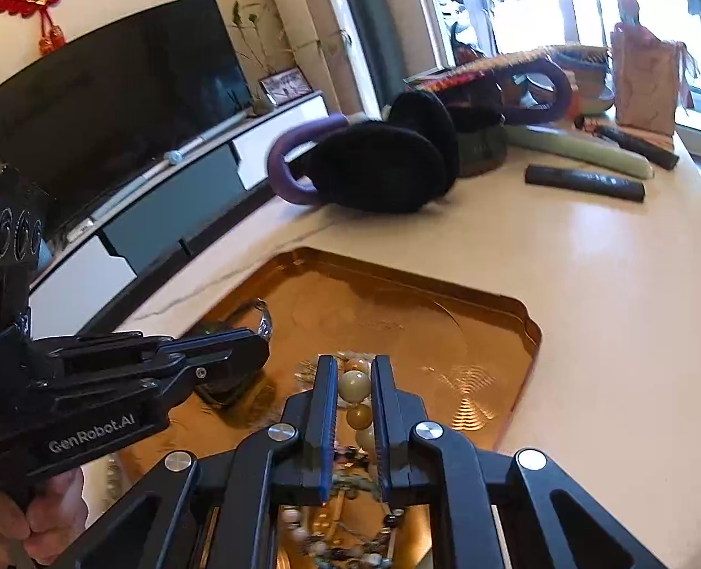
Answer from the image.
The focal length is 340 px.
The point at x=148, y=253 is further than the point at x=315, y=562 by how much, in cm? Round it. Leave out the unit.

93

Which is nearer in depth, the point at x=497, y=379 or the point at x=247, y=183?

point at x=497, y=379

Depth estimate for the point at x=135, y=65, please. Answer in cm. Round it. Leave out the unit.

90

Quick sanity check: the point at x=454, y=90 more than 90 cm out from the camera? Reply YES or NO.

NO

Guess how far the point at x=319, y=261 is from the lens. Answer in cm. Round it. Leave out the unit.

32

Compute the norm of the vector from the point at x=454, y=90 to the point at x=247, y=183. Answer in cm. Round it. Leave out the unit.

112

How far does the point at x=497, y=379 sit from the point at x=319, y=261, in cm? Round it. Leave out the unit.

20

